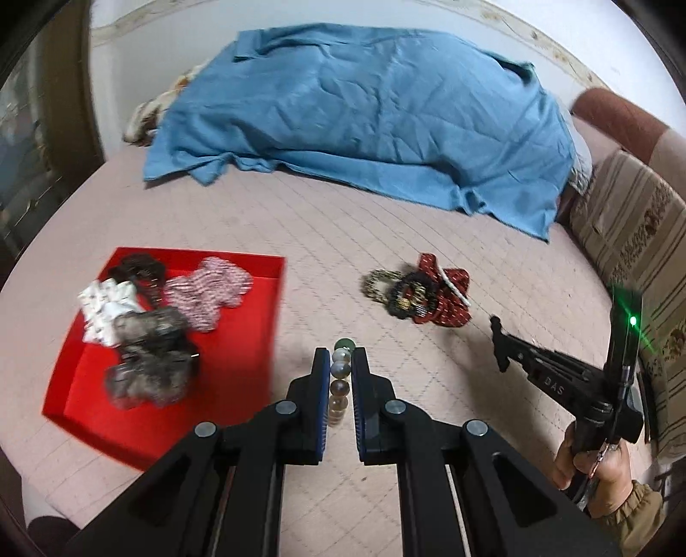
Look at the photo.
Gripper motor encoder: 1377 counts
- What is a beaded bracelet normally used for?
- It is worn around the wrist as jewellery.
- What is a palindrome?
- A palindrome is a word or phrase that reads the same forwards and backwards.
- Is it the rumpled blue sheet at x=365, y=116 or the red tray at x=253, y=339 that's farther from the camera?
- The rumpled blue sheet
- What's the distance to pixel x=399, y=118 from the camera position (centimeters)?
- 41.0 centimetres
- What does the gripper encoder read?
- The gripper motor encoder reads 1377 counts.
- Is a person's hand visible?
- Yes, at the lower right.
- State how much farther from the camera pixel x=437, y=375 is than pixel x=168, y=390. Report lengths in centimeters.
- 8.0 centimetres
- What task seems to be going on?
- Small accessories seem to be getting picked up and sorted with a gripper.
